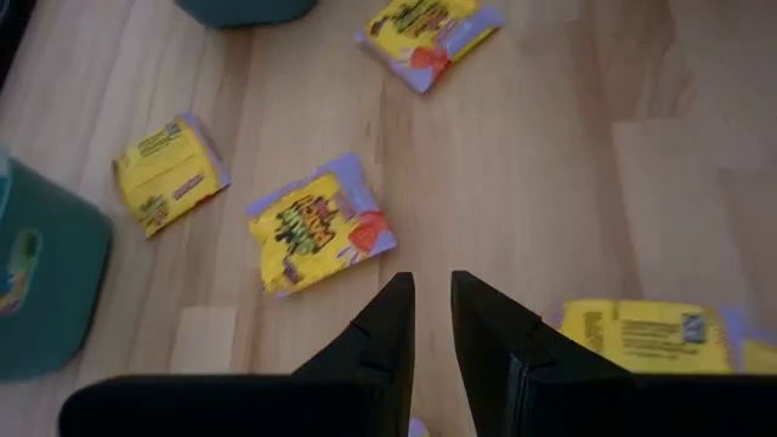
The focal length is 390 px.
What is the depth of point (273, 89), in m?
0.30
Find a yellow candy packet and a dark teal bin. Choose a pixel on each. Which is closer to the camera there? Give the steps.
Yellow candy packet: at (168, 170), depth ≈ 28.5 cm
Dark teal bin: at (55, 228), depth ≈ 24.1 cm
Comparison: 24.1 < 28.5
Answer: dark teal bin
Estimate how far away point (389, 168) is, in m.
0.25
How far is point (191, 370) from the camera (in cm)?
24.1
